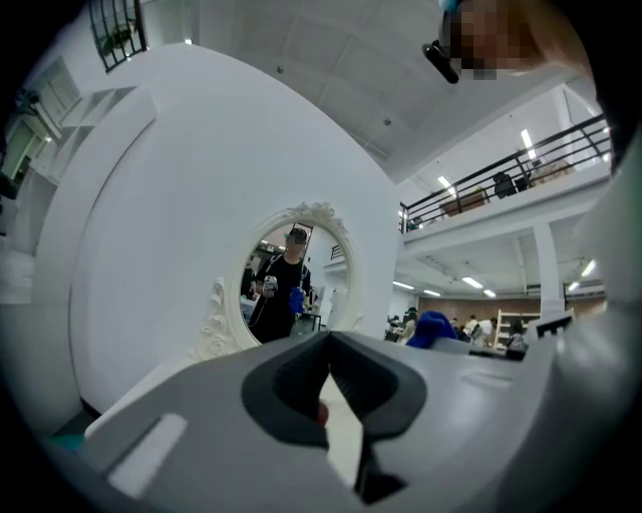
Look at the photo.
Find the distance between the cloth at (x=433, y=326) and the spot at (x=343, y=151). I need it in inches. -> Roughly 38.7 inches in a straight line.
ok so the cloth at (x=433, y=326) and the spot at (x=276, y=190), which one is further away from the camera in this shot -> It's the spot at (x=276, y=190).
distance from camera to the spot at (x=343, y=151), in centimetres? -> Roughly 81.2 centimetres from the viewpoint.
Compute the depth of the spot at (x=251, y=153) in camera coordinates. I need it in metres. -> About 0.588 metres from the camera.
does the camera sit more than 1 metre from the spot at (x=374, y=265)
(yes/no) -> no
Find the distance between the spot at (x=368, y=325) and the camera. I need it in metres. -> It's roughly 0.674 metres from the lens.
